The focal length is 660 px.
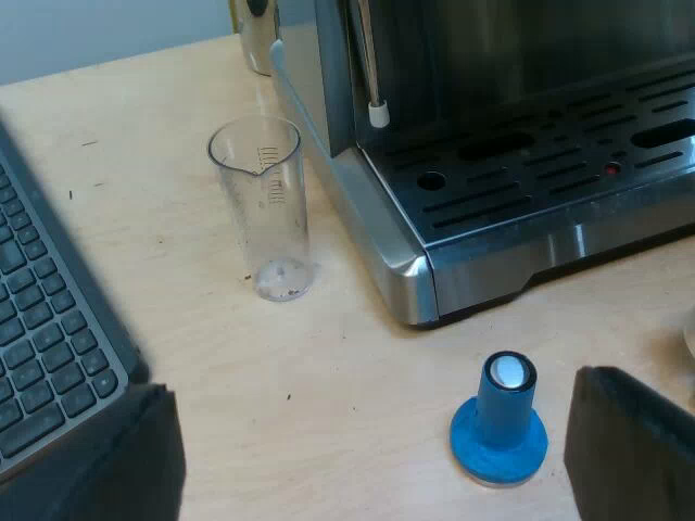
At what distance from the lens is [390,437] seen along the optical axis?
36.6cm

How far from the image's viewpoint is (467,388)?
38.5 cm

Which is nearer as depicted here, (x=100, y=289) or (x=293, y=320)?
(x=293, y=320)

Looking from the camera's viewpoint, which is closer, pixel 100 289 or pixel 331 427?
pixel 331 427

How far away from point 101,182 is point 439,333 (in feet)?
1.021

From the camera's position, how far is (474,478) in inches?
13.65

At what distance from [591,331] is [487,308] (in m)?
0.064

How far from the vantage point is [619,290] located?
0.429 m

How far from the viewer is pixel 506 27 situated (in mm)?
437

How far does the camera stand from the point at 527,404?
31.4 centimetres

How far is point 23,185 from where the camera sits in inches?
20.39

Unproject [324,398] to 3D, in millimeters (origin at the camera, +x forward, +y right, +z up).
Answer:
(386, -19, -72)

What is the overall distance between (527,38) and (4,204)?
39.9cm

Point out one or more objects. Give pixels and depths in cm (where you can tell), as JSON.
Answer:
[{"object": "laptop keyboard", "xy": [49, 337], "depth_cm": 40.8}, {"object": "clear measuring glass", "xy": [264, 206]}, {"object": "blue tamper", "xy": [500, 421], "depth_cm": 32.3}]

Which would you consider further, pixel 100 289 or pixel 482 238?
pixel 100 289

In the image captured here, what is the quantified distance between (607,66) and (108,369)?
0.404m

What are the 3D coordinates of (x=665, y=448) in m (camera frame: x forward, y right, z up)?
(0.088, 0.041, -0.023)

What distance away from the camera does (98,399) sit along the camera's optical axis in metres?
0.374
